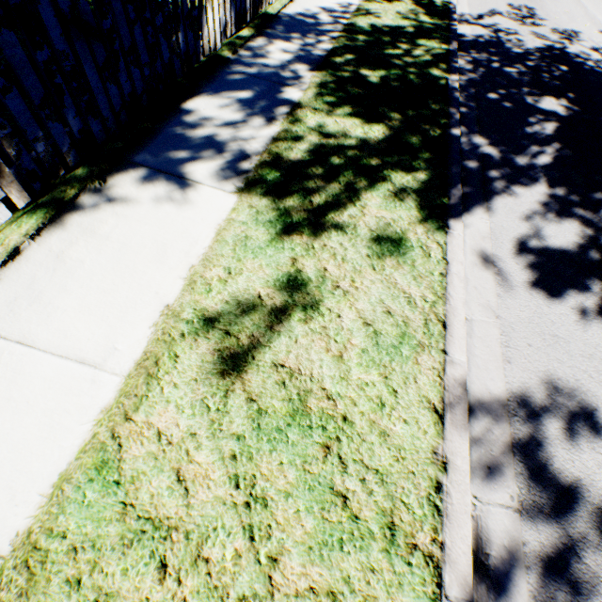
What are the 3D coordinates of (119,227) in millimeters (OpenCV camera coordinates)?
(-1418, -578, 2357)

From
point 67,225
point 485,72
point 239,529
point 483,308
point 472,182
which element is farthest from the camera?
point 485,72

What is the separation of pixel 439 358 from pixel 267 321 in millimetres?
1243

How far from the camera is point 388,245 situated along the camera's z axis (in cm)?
265

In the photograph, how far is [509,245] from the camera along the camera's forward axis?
305 centimetres

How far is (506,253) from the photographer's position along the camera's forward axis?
298 centimetres

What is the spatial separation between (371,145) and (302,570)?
3767mm

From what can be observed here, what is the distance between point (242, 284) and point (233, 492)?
130 cm

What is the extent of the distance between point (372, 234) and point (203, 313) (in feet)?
5.27

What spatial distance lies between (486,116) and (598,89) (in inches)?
134

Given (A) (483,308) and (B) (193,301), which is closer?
(B) (193,301)

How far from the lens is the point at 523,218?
10.9ft

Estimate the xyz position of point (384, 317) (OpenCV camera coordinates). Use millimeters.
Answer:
(621, 123, 2246)

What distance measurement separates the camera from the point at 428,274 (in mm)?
2535

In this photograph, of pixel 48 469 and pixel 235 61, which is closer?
pixel 48 469

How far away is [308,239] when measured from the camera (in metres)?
2.56

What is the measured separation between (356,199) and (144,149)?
2.09m

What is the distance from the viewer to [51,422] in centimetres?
161

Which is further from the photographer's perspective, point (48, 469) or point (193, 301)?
point (193, 301)

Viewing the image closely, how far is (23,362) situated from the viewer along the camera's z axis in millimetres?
1747

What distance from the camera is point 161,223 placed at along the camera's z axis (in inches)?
95.9

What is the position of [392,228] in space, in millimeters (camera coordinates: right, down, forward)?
(846, -672, 2775)

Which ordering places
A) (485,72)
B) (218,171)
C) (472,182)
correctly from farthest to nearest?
1. (485,72)
2. (472,182)
3. (218,171)
